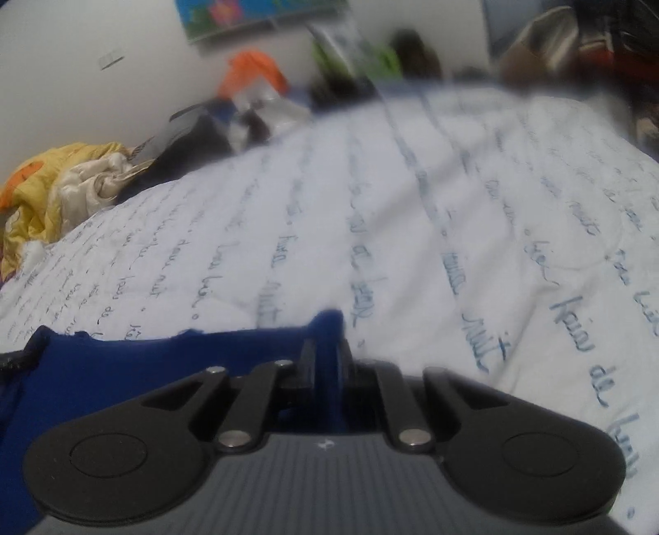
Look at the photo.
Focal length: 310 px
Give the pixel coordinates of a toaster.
Toaster not found
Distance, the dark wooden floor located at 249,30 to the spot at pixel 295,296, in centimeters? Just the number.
Dark wooden floor not found
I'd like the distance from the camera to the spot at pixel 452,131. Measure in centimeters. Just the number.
36.0
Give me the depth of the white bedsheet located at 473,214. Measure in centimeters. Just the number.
22.6
